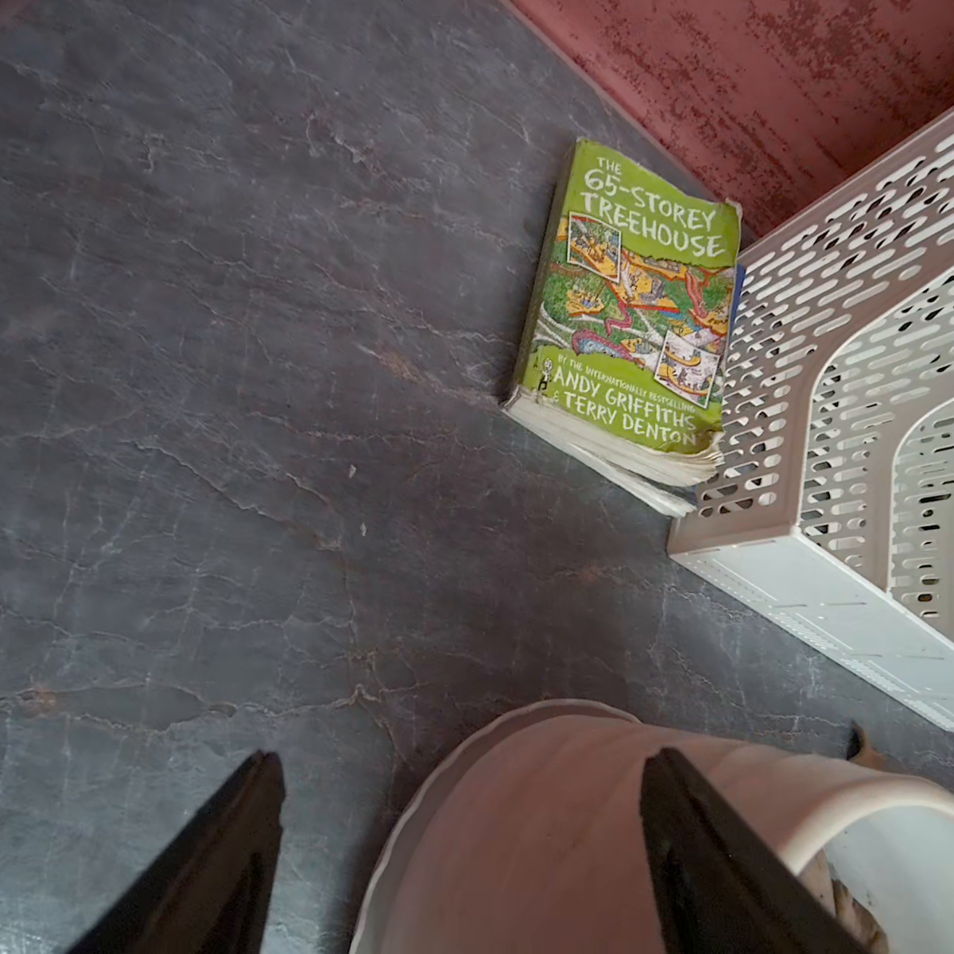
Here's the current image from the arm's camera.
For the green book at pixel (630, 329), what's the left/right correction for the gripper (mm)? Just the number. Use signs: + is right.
104
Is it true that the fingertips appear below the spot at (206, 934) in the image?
no
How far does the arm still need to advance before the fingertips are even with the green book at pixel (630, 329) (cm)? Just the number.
27.3
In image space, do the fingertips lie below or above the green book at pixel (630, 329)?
below
